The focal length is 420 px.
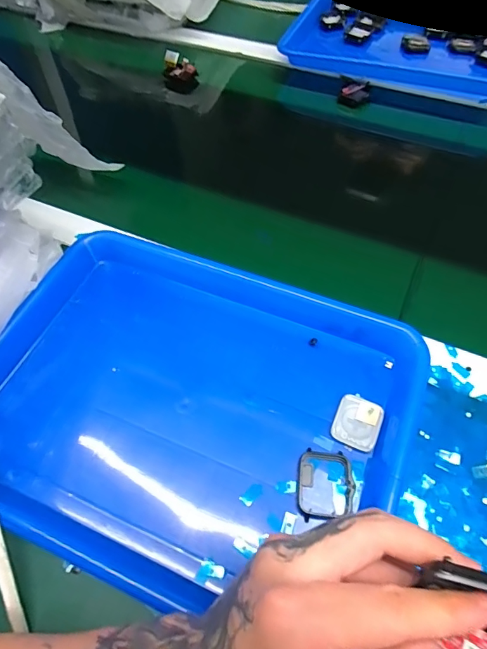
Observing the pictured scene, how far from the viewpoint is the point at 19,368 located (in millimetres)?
358

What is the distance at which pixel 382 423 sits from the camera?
0.322 metres

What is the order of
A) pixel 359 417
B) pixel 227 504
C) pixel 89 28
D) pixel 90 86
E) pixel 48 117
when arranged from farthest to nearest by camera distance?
pixel 90 86, pixel 89 28, pixel 48 117, pixel 359 417, pixel 227 504

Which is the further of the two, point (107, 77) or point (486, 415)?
point (107, 77)

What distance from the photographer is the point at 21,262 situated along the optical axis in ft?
1.161

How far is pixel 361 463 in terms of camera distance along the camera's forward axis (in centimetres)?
30.9

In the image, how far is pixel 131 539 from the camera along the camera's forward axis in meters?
0.289

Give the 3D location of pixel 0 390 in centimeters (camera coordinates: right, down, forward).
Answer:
(-19.9, 5.4, 34.7)

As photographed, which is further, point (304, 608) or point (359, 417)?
point (359, 417)

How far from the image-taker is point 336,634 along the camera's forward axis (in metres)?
0.154

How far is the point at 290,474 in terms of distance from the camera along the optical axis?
0.306 m

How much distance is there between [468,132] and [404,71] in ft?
0.406

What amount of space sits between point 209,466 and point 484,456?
20.4cm

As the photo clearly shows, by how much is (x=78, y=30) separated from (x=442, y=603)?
88.9 cm

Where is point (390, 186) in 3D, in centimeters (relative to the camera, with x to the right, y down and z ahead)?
(36.7, -34.5, 105.7)

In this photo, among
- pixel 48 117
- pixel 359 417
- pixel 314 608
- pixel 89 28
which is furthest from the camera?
pixel 89 28

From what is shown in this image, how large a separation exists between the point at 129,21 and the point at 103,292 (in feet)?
1.768

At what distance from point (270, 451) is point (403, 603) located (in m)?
0.160

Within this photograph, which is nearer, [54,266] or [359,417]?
[359,417]

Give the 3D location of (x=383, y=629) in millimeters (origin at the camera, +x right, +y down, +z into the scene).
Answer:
(52, 112, 156)

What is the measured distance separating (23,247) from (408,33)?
61.6 cm

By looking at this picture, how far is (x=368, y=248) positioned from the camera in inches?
28.40

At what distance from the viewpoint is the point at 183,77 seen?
1.966ft
